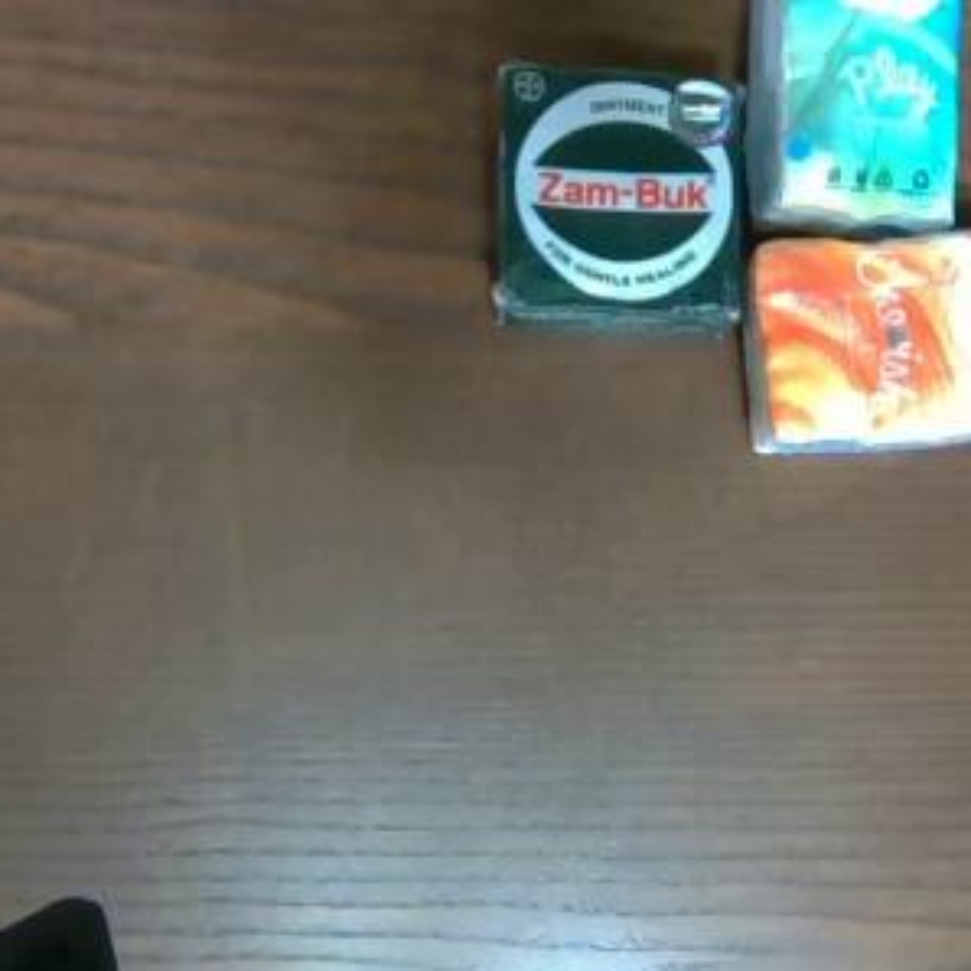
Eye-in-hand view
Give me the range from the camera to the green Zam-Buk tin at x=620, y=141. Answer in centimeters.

26.9 centimeters

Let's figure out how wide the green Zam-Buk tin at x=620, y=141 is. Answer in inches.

2.4 inches

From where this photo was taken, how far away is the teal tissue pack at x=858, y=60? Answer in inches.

10.5 inches

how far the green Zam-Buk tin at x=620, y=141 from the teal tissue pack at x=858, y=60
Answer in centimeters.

6.4 centimeters

